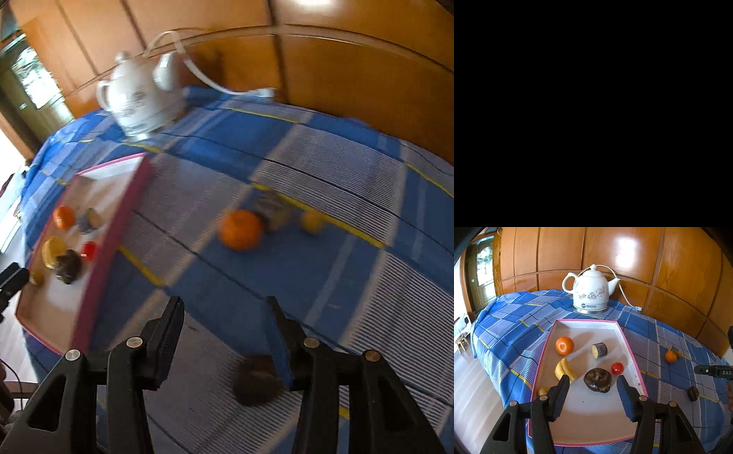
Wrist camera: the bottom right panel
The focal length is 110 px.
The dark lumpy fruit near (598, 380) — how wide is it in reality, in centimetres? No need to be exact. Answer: Looks like 5 centimetres.
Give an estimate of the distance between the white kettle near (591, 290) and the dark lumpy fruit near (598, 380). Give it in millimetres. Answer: Looks like 315 millimetres.
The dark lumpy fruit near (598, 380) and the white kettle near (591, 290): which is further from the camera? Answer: That would be the white kettle.
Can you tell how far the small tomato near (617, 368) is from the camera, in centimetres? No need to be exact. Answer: Depth: 20 centimetres.
